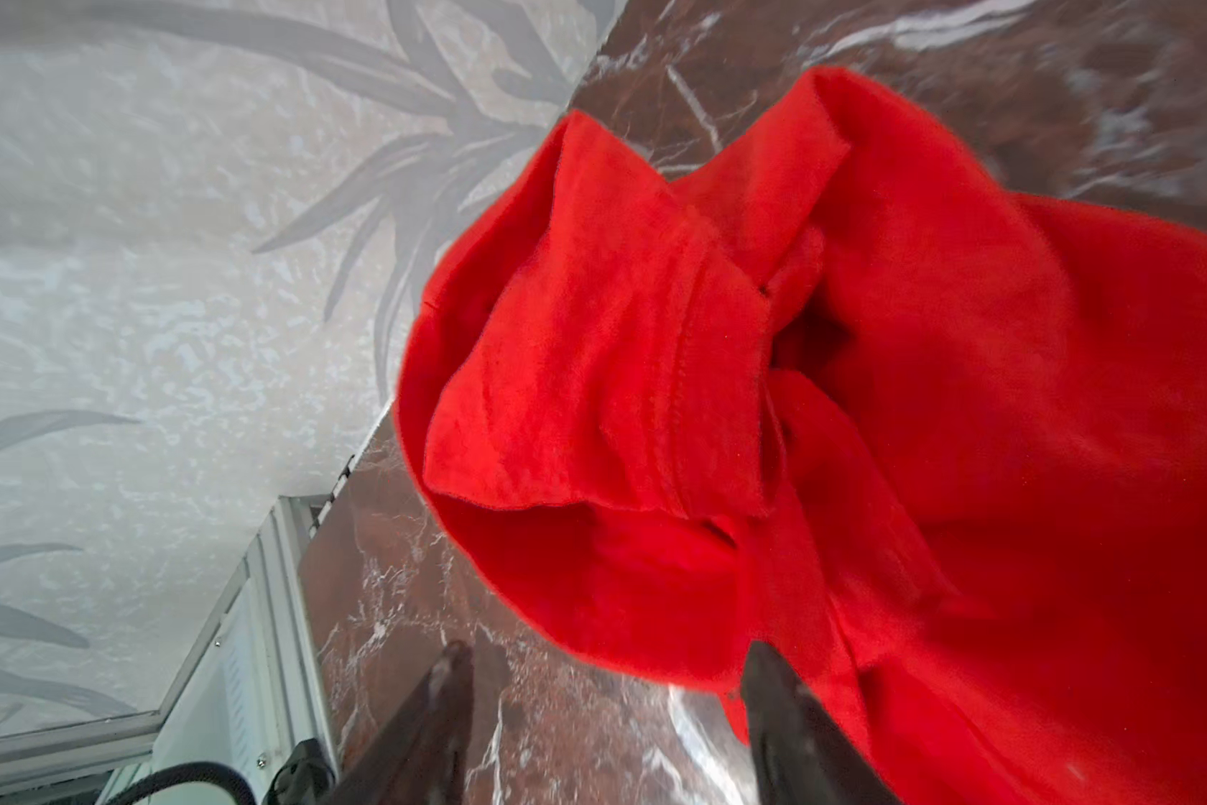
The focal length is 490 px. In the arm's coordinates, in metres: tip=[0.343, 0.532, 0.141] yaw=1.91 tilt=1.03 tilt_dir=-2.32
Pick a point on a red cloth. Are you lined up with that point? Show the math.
Red cloth: at (846, 405)
Spot straight below the gripper: (731, 640)
Error right in the image: about 0.040 m
Error up in the image: about 0.065 m
Image right, in the arm's axes = (cos(yaw), sin(yaw)) = (cos(1.91), sin(1.91)) = (-0.333, 0.943)
Image up, in the arm's axes = (-sin(yaw), cos(yaw)) = (-0.943, -0.333)
Move = error right * image right + error up * image up = 0.040 * (-0.333, 0.943) + 0.065 * (-0.943, -0.333) = (-0.075, 0.016) m
Target = tip + move = (0.343, 0.532) + (-0.075, 0.016) = (0.268, 0.548) m
Length of the move = sqrt((-0.075)^2 + 0.016^2) = 0.077 m
Lined up (within 0.02 m)? 0.077 >= 0.02, so no
